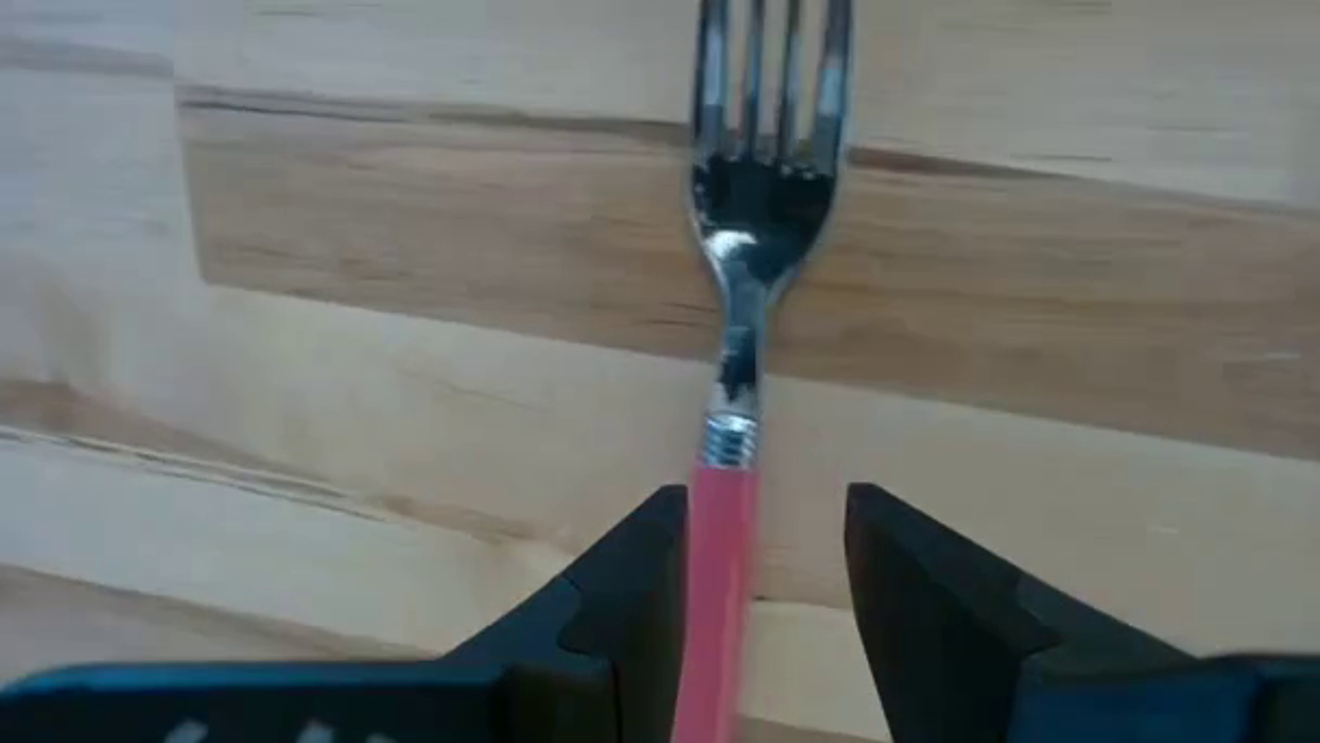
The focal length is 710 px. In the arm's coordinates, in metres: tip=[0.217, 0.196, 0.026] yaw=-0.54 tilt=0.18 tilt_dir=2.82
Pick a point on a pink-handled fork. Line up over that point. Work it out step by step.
Pink-handled fork: pixel (765, 177)
Spot straight below the gripper: (786, 427)
Offset right in the picture ≈ -0.006 m
Offset up in the picture ≈ 0.047 m
Picture right, in the arm's axes = (cos(yaw), sin(yaw)) = (cos(-0.54), sin(-0.54)) = (0.858, -0.514)
Picture up, in the arm's axes = (-sin(yaw), cos(yaw)) = (0.514, 0.858)
Move = offset right · picture right + offset up · picture up = -0.006 · (0.858, -0.514) + 0.047 · (0.514, 0.858) = (0.019, 0.043) m
New position = tip + move = (0.217, 0.196) + (0.019, 0.043) = (0.236, 0.239) m
Distance to move = √(0.019² + 0.043²) = 0.047 m
Lined up before the move (within 0.02 m)? 0.047 ≥ 0.02, so no
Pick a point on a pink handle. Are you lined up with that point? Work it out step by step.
Pink handle: pixel (721, 522)
Spot straight below the gripper: (786, 427)
Offset right in the picture ≈ -0.010 m
Offset up in the picture ≈ -0.014 m
Picture right, in the arm's axes = (cos(yaw), sin(yaw)) = (cos(-0.54), sin(-0.54)) = (0.858, -0.514)
Picture up, in the arm's axes = (-sin(yaw), cos(yaw)) = (0.514, 0.858)
Move = offset right · picture right + offset up · picture up = -0.010 · (0.858, -0.514) + (-0.014) · (0.514, 0.858) = (-0.016, -0.007) m
New position = tip + move = (0.217, 0.196) + (-0.016, -0.007) = (0.201, 0.189) m
Distance to move = √((-0.016)² + (-0.007)²) = 0.017 m
Lined up (within 0.02 m)? 0.017 < 0.02, so yes
